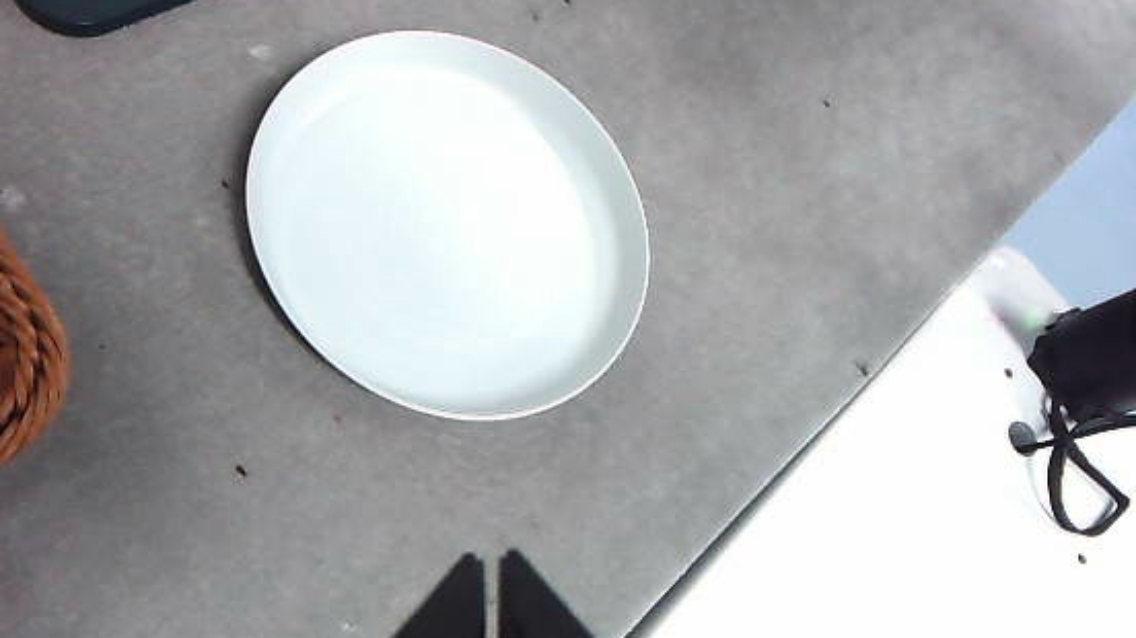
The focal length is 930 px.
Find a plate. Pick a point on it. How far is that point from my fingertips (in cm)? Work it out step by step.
Where the fingertips would meet: at (500, 579), depth ≈ 12.3 cm
Plate: at (447, 225), depth ≈ 42.7 cm
Forward = object depth − fingertip depth = 42.7 − 12.3 = 30.4 cm
Right of the fingertips ≈ -2.2 cm
Down from the fingertips ≈ -8.9 cm
Total distance = √(forward² + right² + down²) = √(30.4² + (-2.2)² + (-8.9)²) = 31.8 cm
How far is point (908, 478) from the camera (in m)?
0.480
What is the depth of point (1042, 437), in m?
0.523
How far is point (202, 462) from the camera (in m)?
0.359
